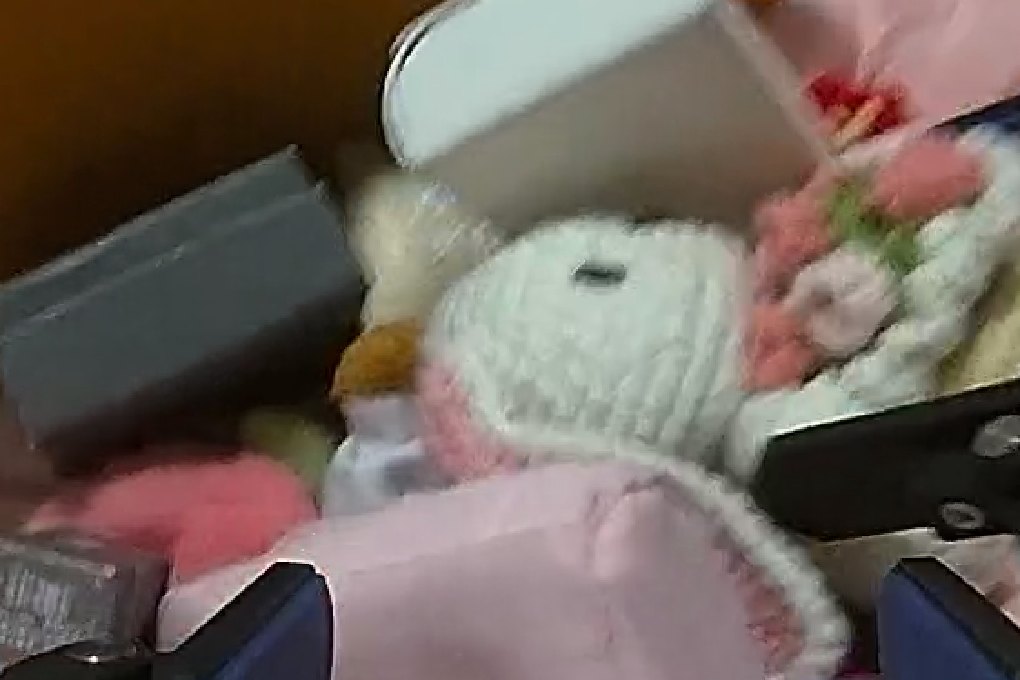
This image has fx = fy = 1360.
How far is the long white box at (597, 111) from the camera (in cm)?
23.8
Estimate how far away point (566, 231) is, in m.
0.229
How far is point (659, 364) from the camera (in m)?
0.212
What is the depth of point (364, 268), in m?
0.265
